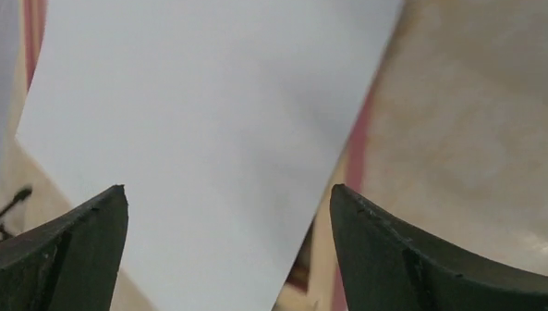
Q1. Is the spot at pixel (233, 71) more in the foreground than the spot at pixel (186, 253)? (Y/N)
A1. Y

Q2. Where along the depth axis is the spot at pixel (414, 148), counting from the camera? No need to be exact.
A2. It's about 8 inches away.

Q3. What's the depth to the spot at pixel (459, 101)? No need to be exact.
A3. About 8 inches from the camera.

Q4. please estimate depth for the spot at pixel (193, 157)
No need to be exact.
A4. The camera is 12 inches from the spot at pixel (193, 157).

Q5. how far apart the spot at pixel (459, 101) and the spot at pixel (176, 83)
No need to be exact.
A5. Best guess: 8 inches.

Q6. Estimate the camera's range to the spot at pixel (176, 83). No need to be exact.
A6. About 12 inches.

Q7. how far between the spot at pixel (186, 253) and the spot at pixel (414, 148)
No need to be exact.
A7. My estimate is 8 inches.

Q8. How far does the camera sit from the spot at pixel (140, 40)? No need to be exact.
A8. Estimated at 13 inches.

